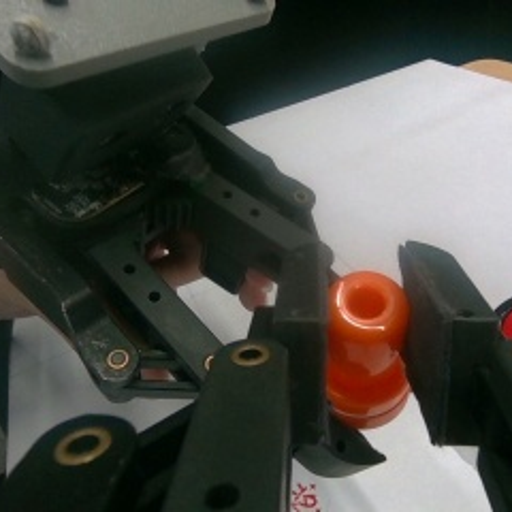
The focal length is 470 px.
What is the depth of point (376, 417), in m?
0.098
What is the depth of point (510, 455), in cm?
6.6
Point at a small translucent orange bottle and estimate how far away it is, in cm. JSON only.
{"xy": [370, 304], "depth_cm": 9.4}
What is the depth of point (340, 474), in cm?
12.0
